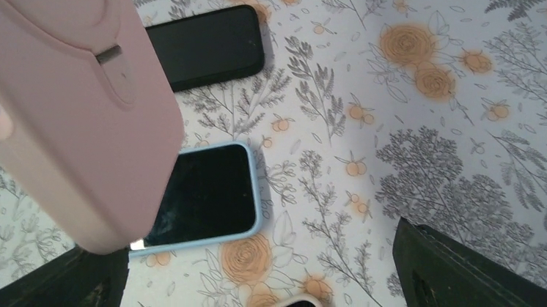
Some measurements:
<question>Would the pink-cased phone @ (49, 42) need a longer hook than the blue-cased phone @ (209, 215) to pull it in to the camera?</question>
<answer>no</answer>
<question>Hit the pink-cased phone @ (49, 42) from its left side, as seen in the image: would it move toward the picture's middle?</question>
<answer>yes</answer>
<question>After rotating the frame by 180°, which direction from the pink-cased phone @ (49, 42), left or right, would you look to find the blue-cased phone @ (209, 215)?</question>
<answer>left</answer>
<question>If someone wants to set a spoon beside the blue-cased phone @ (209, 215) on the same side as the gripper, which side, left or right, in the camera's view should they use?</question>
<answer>right</answer>
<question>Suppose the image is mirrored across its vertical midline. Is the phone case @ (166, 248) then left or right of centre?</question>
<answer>right</answer>
